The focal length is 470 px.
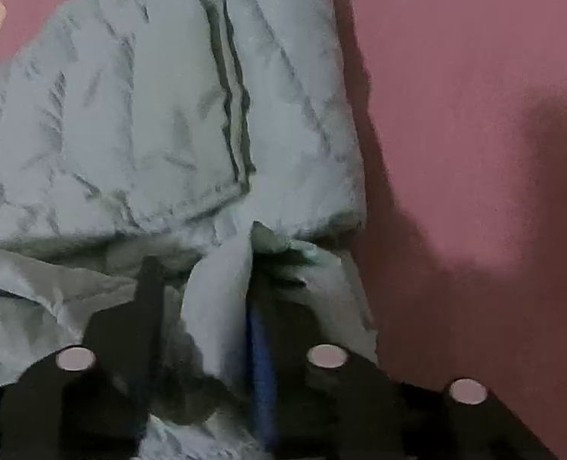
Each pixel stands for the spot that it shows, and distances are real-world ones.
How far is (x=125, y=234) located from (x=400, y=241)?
106 mm

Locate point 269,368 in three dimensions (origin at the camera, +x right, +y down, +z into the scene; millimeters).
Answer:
(-2, 25, 82)

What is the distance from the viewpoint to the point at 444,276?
161 mm

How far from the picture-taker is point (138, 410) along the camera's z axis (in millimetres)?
73

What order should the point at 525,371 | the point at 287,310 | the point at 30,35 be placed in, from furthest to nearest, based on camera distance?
1. the point at 30,35
2. the point at 525,371
3. the point at 287,310

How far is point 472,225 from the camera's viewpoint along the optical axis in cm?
16.5

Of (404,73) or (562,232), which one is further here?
(404,73)

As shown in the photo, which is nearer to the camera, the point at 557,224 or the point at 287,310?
the point at 287,310

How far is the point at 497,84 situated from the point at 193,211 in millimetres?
140

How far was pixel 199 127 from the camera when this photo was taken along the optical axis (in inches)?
7.20

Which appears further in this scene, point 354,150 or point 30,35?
point 30,35

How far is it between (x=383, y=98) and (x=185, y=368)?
14.8 centimetres

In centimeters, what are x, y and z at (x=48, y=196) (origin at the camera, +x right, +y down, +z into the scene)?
(-10.8, -1.4, 19.7)

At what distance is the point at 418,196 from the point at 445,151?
23mm

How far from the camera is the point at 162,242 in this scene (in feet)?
0.566

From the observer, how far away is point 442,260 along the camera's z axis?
0.536 feet

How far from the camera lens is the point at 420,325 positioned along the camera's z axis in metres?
0.157

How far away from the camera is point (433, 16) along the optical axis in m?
0.208

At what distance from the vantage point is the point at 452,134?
0.595ft

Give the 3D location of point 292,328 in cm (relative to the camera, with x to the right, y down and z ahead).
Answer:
(0.2, 2.0, 9.4)

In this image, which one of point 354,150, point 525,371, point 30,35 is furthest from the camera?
point 30,35

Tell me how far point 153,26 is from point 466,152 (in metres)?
0.164

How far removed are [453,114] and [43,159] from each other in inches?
7.74
